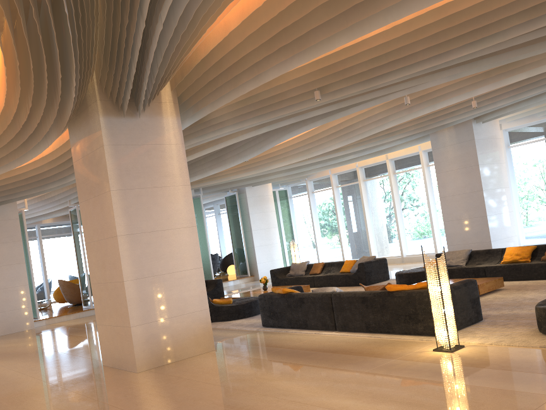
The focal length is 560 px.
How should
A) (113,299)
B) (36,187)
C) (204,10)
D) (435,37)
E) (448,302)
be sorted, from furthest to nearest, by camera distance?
1. (36,187)
2. (113,299)
3. (435,37)
4. (448,302)
5. (204,10)

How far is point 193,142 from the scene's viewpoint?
34.8ft

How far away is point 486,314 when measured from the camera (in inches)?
305

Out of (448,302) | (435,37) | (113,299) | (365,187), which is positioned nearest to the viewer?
(448,302)

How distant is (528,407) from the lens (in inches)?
161

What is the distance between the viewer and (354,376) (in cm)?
569

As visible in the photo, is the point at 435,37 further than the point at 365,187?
No

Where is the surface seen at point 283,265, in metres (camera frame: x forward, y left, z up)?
(21.56, -0.42, -2.34)

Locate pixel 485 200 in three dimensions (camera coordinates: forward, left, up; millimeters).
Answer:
(13369, -5108, 106)

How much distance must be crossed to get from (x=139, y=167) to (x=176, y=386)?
3.16 metres

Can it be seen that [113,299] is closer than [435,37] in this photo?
No

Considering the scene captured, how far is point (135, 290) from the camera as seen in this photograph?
7.70 metres

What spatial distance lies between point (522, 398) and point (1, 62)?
7167mm

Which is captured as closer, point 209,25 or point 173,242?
point 209,25

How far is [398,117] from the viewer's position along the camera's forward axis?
458 inches

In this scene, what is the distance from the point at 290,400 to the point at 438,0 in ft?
13.2

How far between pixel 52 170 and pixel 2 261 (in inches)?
175

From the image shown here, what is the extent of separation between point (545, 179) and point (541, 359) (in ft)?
35.7

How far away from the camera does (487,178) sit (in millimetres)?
13565

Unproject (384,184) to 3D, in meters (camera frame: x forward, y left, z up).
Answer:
(19.17, -3.82, 0.69)

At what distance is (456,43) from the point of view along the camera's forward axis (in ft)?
23.6

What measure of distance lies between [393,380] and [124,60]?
178 inches

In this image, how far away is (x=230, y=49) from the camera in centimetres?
680
